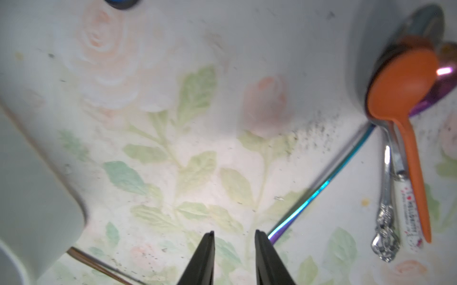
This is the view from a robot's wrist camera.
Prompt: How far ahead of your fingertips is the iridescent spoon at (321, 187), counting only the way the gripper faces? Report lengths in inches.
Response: approximately 2.3 inches

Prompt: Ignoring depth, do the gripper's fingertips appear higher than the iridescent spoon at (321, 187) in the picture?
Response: no

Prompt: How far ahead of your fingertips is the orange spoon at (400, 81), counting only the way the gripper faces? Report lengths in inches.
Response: approximately 1.8 inches

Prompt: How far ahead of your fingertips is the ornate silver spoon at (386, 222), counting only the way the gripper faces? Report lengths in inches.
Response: approximately 1.9 inches

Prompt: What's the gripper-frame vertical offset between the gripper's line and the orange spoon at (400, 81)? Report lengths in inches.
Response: up by 3.0 inches

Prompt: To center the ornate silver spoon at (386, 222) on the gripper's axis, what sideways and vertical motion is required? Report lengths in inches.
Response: right by 6.0 inches, down by 1.8 inches

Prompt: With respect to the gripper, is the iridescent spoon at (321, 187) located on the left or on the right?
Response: right

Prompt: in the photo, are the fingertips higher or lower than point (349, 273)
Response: higher

